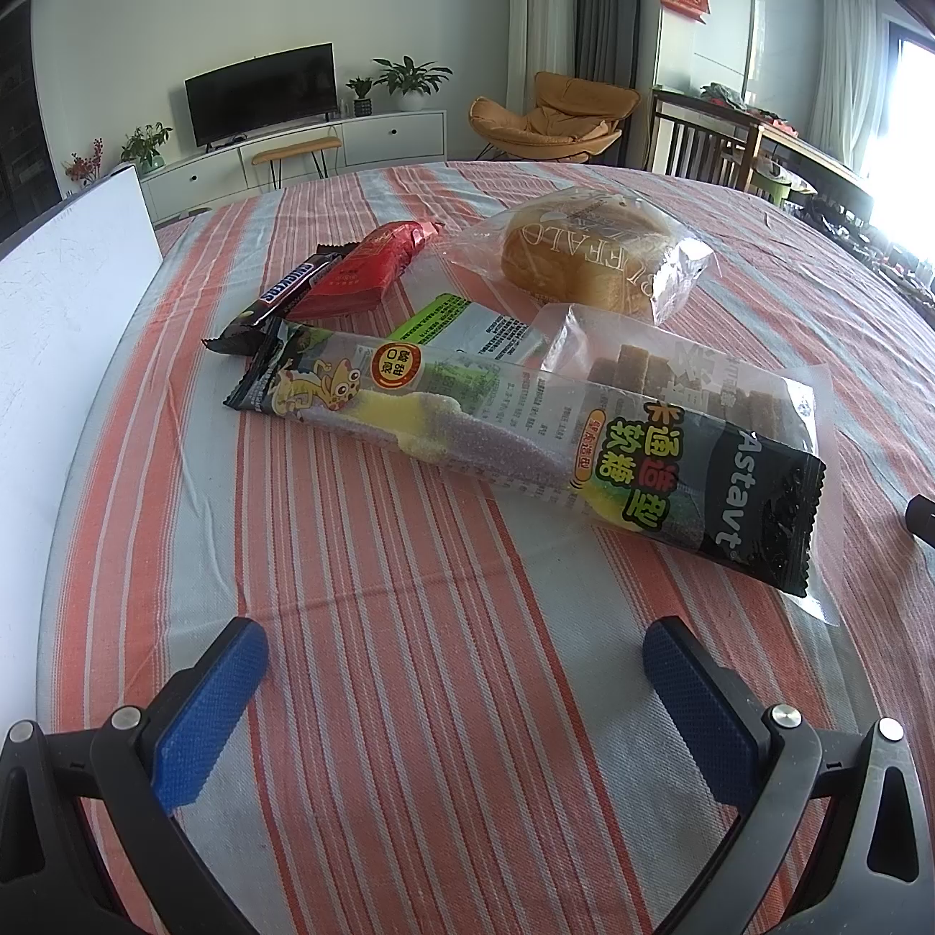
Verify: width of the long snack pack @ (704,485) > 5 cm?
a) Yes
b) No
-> b
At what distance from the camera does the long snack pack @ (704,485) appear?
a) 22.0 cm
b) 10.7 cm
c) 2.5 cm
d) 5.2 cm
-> b
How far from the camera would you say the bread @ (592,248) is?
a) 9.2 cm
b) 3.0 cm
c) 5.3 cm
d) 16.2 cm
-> d
